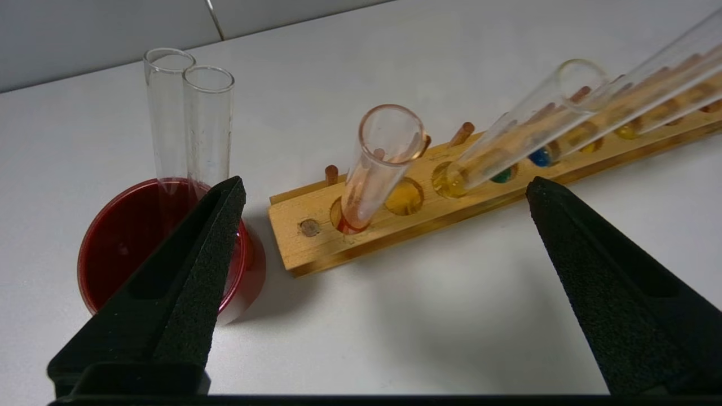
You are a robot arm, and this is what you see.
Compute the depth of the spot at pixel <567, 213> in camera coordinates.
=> ~100mm
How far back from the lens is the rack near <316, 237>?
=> ~189mm
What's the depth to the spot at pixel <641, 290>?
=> ~75mm
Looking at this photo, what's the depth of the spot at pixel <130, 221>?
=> ~199mm
